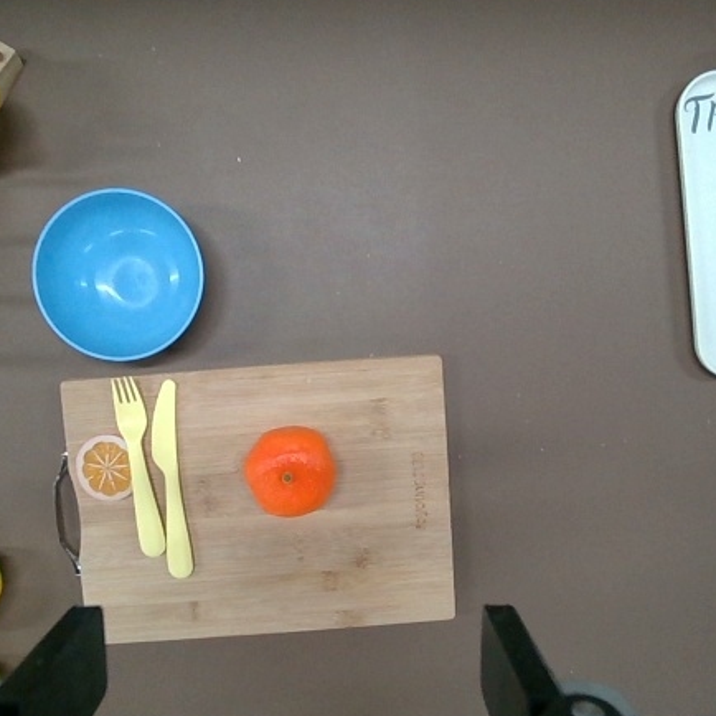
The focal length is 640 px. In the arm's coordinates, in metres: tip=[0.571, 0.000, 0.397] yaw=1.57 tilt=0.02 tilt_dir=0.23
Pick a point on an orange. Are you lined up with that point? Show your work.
Orange: pixel (291, 471)
Going straight down, the gripper lands at: (321, 400)
Error right in the image: about -0.023 m
Error up in the image: about -0.045 m
Image right, in the arm's axes = (cos(yaw), sin(yaw)) = (cos(1.57), sin(1.57)) = (0.001, 1.000)
Image up, in the arm's axes = (-sin(yaw), cos(yaw)) = (-1.000, 0.001)
Move = error right * image right + error up * image up = -0.023 * (0.001, 1.000) + (-0.045) * (-1.000, 0.001) = (0.045, -0.023) m
New position = tip + move = (0.571, 0.000) + (0.045, -0.023) = (0.616, -0.023) m
Length of the move = sqrt(0.045^2 + (-0.023)^2) = 0.051 m
Lined up (within 0.02 m)? 0.051 >= 0.02, so no
